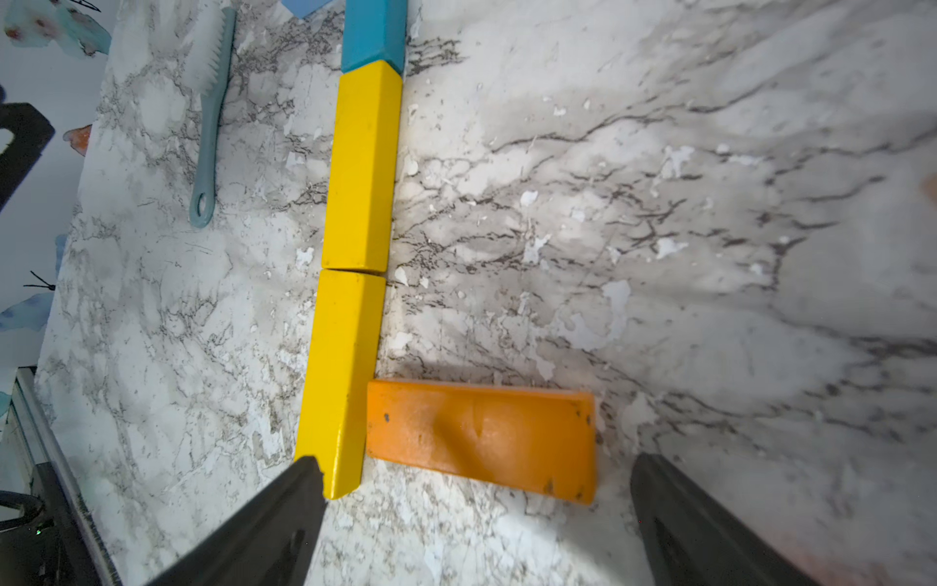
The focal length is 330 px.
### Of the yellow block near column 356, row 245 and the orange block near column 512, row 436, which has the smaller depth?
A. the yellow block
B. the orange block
B

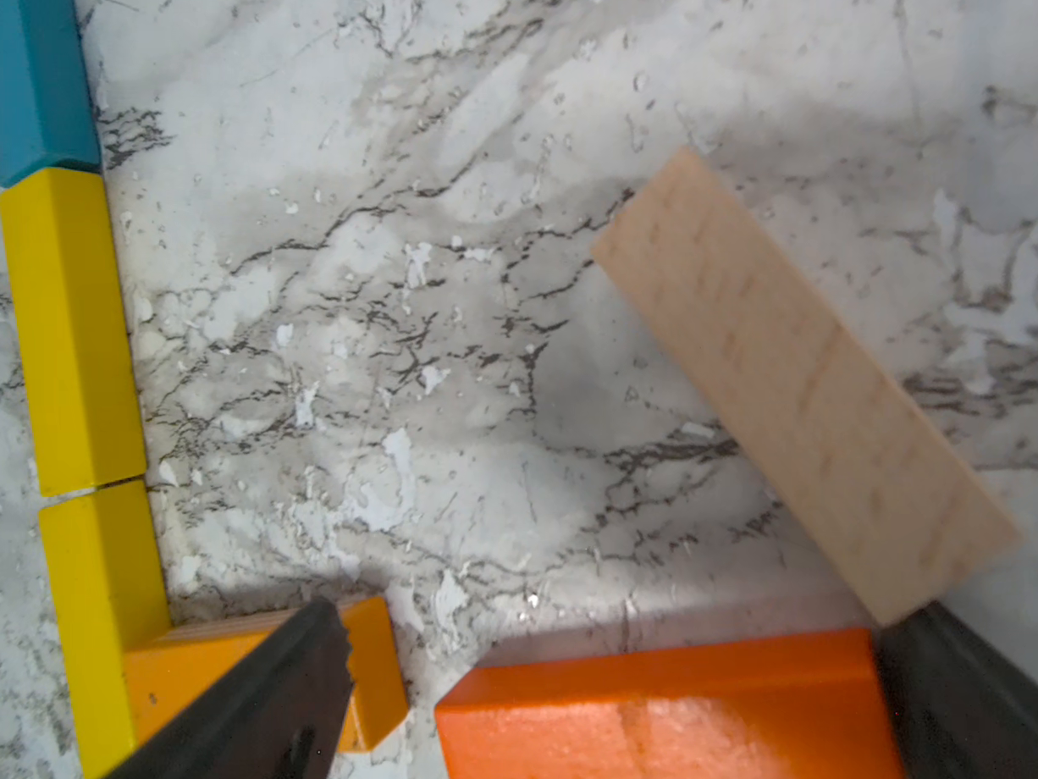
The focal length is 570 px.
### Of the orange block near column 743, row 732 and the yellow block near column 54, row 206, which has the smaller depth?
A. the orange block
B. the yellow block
A

